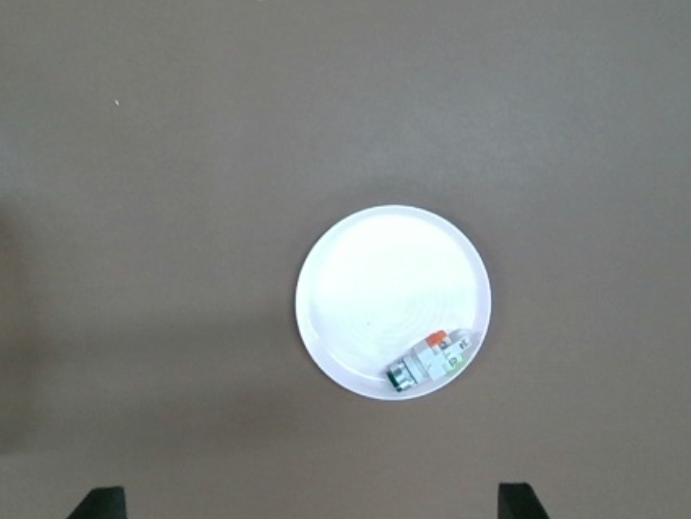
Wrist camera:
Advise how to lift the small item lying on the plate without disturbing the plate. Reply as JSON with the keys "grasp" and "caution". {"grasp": "Close the fingers gently across the item's narrower sides from above", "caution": "Avoid pressing down on the plate or catching its rim"}
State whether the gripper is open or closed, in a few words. It is open
Give me the depth of the spot at (685, 246). The depth is 61 cm.
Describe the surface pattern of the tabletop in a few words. Plain, with no bold pattern
